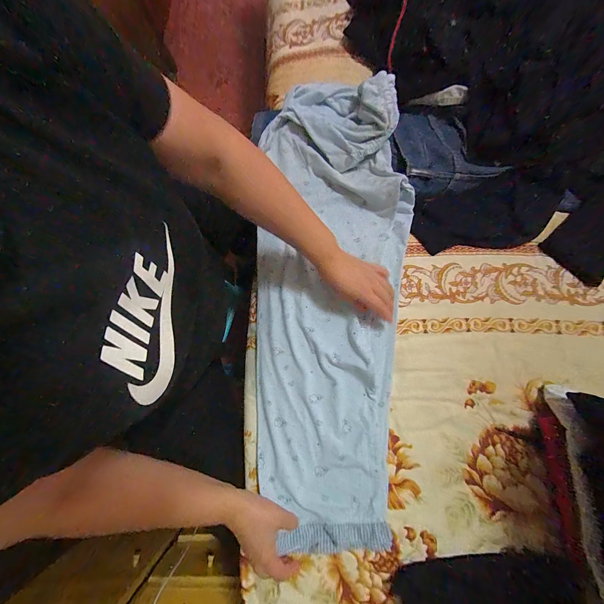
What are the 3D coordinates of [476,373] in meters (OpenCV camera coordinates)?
(0.304, 0.124, 0.484)

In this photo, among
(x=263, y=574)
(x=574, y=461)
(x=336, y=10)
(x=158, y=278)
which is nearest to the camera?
(x=158, y=278)

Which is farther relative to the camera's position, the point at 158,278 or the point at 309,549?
the point at 309,549

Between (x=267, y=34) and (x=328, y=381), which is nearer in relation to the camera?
(x=328, y=381)

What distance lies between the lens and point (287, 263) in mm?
535

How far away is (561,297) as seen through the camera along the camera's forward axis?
498 mm

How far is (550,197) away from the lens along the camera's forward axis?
533 mm

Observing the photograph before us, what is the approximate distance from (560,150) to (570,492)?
23.16 inches

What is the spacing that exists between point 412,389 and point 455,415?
0.08m

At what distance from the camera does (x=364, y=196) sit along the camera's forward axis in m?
0.52

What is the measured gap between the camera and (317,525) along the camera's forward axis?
422 mm

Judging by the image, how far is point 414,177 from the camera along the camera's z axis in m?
0.51

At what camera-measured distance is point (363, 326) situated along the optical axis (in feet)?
1.57

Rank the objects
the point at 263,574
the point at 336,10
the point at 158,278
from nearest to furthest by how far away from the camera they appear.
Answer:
1. the point at 158,278
2. the point at 263,574
3. the point at 336,10

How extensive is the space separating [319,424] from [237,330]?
239 millimetres

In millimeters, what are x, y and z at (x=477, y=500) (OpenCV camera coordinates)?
(275, 312, 437)

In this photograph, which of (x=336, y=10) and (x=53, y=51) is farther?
(x=336, y=10)

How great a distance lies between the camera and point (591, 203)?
0.53 m

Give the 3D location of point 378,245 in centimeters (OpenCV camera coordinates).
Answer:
(14.2, -10.5, 51.4)

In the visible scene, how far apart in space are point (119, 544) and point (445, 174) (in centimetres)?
105.2

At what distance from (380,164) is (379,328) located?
0.31m

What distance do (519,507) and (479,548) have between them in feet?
0.29

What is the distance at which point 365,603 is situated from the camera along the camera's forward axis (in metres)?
0.40
